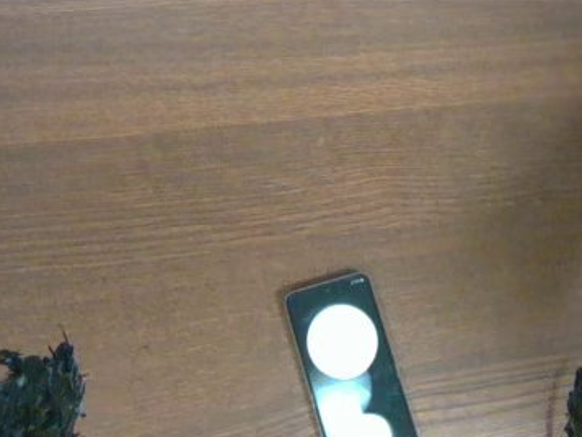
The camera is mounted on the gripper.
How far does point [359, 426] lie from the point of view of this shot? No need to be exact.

Point [359, 426] sits about 0.41 m away.

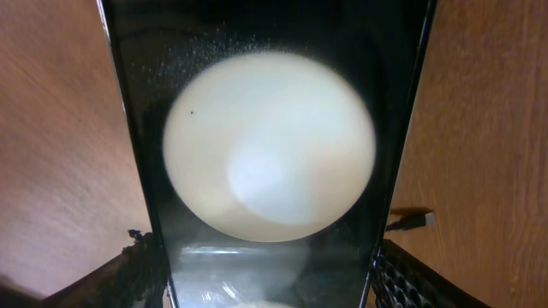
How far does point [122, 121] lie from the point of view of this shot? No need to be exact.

Point [122, 121] sits about 0.17 m away.

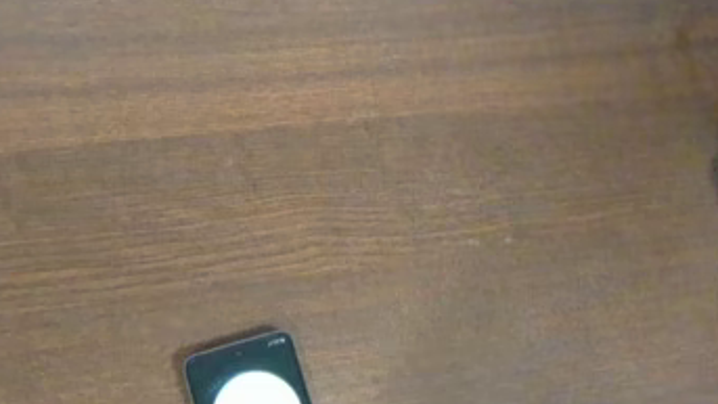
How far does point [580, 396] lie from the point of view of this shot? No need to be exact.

Point [580, 396] sits about 0.50 m away.

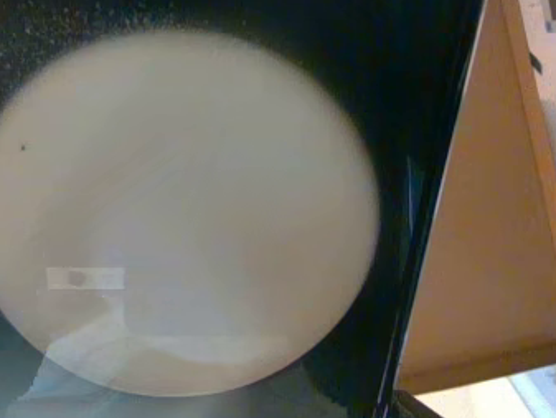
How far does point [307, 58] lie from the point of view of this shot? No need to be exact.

Point [307, 58] sits about 0.07 m away.

